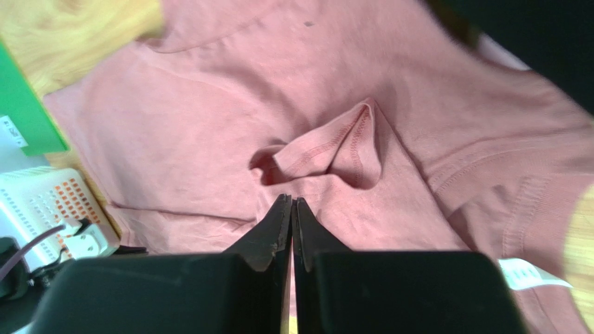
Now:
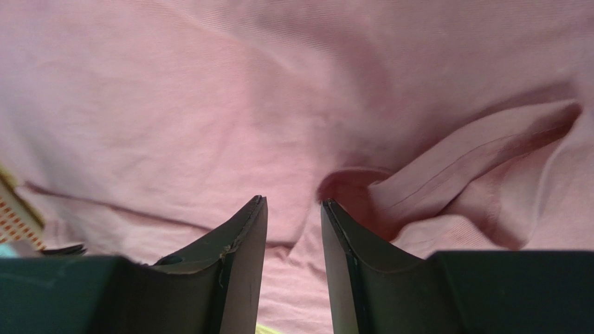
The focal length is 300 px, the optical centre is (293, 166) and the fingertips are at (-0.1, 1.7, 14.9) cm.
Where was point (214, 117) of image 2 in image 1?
[202, 128]
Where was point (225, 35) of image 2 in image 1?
[198, 80]
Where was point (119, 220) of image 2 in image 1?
[163, 220]
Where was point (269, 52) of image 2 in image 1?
[218, 84]
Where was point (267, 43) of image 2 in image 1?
[213, 78]
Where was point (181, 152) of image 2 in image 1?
[191, 157]
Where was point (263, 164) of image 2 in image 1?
[232, 156]
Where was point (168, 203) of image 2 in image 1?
[189, 200]
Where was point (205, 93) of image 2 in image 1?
[195, 114]
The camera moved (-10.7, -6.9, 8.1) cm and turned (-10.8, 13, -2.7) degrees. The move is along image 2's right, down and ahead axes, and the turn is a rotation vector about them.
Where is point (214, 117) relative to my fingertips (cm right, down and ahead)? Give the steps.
Match in image 1: (202, 128)
Lens distortion: small
Without the rotation = (202, 128) rotated by (10.8, -13, 2.7) degrees = (118, 54)
Disparity in x = 118 - 214 = -96 px
Pixels from centre = 118 - 293 = -175 px
Depth = (focal length · move right - pixels from centre · move ahead) / disparity = (300 · (-10.7) - (-175) · 8.1) / (-96) = (-3210 - (-1417.5)) / (-96) = -1792.5 / (-96) = 18.7 cm
Right of the camera = (x - centre x) · depth / focal length = (214 - 293) · 18.7 / 300 = -4.9 cm
Down from the camera = (y - centre y) · depth / focal length = (117 - 166) · 18.7 / 300 = -3.1 cm
From the fingertips = (right, down, depth) - fingertips = (-4.9, -3.1, 18.7) - (-0.1, 1.7, 14.9) = (-4.8, -4.8, 3.8) cm
Is that point where the fingertips would close? no
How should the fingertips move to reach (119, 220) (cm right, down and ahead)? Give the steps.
Match in image 1: (163, 220)
Lens distortion: small
Without the rotation = (163, 220) rotated by (10.8, -13, 2.7) degrees = (73, 157)
Disparity in y = 157 - 220 = -63 px
Pixels from centre = 157 - 166 = -9 px
Depth = (focal length · move down - pixels from centre · move ahead) / disparity = (300 · (-6.9) - (-9) · 8.1) / (-63) = (-2070 - (-72.9)) / (-63) = -1997.1 / (-63) = 31.7 cm
Right of the camera ≈ -18.6 cm
Down from the camera ≈ 5.8 cm
From the fingertips = (right, down, depth) - fingertips = (-18.6, 5.8, 31.7) - (-0.1, 1.7, 14.9) = (-18.5, 4.1, 16.8) cm
Is that point where the fingertips would close? no
